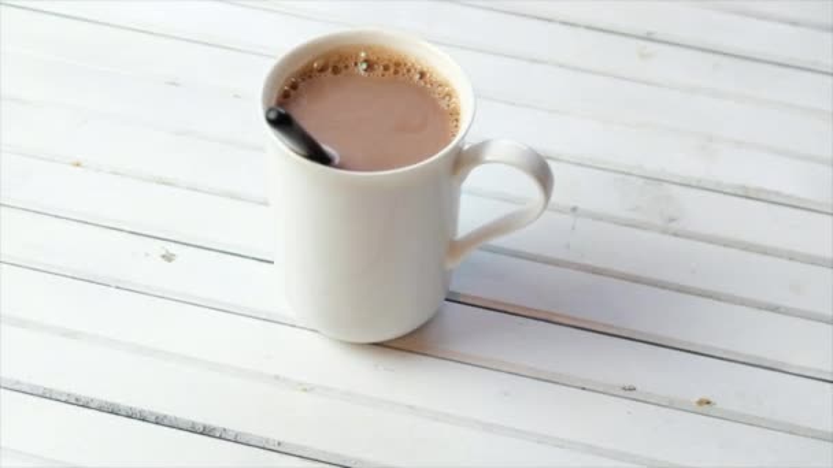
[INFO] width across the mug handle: 4 cm
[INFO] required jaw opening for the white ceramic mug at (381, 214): 9 cm
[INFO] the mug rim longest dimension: 8 cm
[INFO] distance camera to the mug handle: 61 cm
